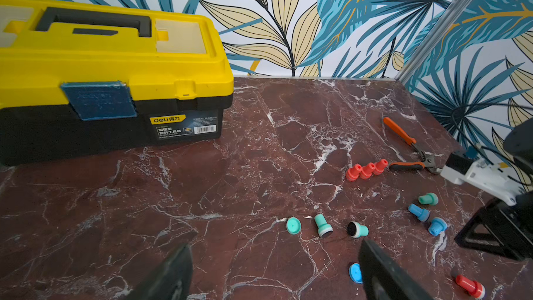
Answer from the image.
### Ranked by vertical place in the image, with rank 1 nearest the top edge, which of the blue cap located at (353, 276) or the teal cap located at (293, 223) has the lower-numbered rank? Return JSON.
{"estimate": "the teal cap"}

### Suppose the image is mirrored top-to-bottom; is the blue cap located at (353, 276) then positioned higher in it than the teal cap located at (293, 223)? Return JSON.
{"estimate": "yes"}

